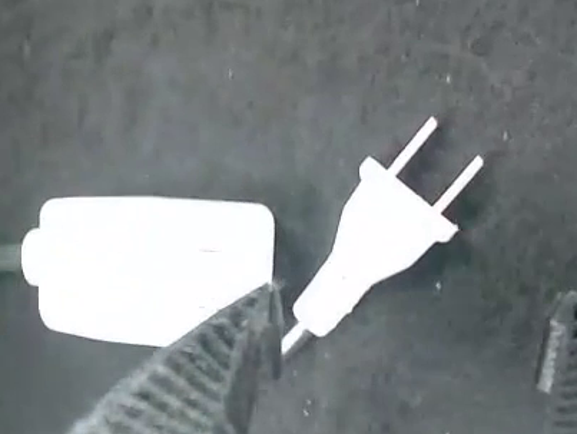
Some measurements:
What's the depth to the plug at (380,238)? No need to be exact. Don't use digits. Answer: fourteen centimetres
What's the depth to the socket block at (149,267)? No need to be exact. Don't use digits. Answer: fifteen centimetres
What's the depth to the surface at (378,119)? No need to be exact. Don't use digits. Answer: fifteen centimetres
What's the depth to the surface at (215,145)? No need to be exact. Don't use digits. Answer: fifteen centimetres
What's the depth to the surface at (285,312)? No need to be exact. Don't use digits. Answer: fifteen centimetres
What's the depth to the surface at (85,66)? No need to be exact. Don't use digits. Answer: sixteen centimetres
